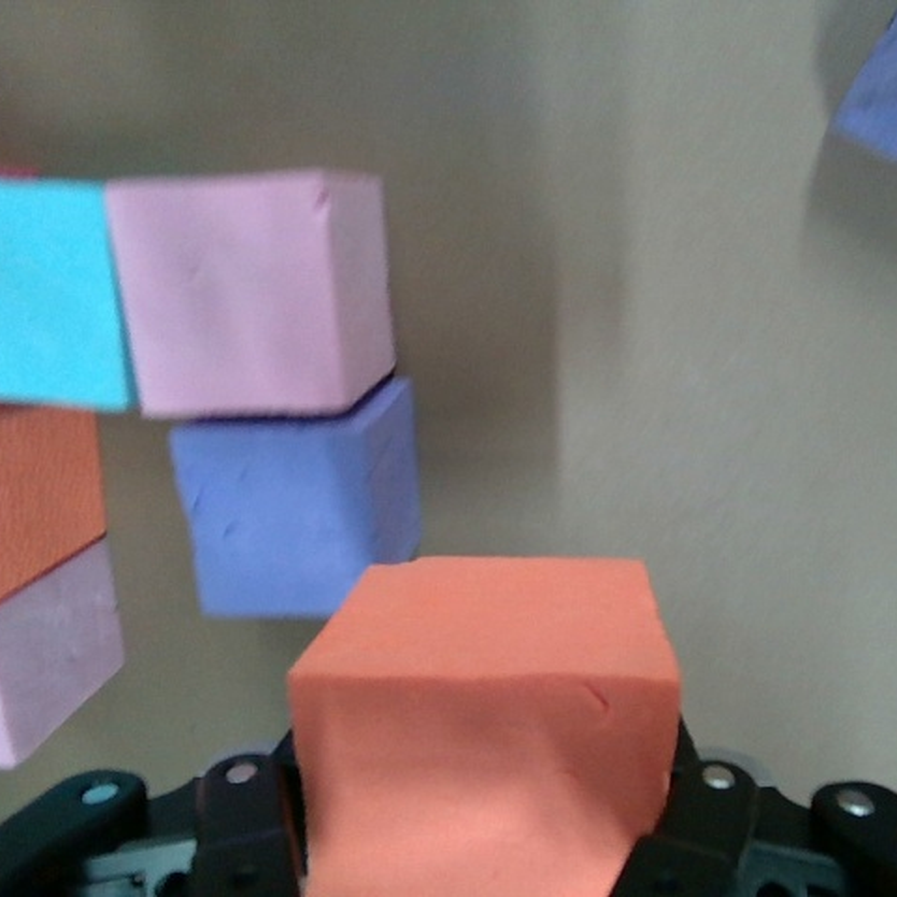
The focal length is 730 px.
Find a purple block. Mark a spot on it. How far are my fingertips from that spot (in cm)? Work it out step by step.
Where the fingertips would meet: pixel (500, 730), depth ≈ 16.4 cm
Purple block: pixel (299, 494), depth ≈ 21.2 cm
Ahead = object depth - fingertip depth = 21.2 - 16.4 = 4.8 cm
Right of the fingertips ≈ -6.2 cm
Down from the fingertips ≈ -5.1 cm
Straight-line distance = √(ahead² + right² + down²) = √(4.8² + (-6.2)² + (-5.1)²) = 9.4 cm
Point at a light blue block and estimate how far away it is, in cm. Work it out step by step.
Pixel: (27, 288)
Opposite edges: (38, 182), (38, 400)
Apparent size = 400 - 182 = 218 px
Physical size ≈ 6.0 cm
Depth = focal length × physical size / apparent size = 730 × 6.0 / 218 = 20.1 cm
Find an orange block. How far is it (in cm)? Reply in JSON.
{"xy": [8, 494], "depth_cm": 23.0}
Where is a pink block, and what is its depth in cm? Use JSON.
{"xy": [251, 288], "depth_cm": 19.4}
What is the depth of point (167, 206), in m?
0.188
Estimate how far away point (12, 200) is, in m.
0.190
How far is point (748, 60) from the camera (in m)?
0.225
